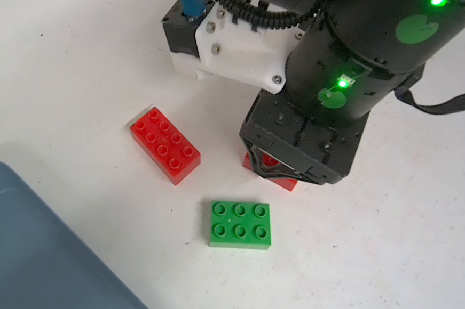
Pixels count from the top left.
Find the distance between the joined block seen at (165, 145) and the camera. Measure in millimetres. 324 mm.
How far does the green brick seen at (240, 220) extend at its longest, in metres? 0.047 m.
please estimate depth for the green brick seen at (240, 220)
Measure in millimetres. 290 mm.
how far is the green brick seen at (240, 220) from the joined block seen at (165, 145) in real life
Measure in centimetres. 9.0 cm.
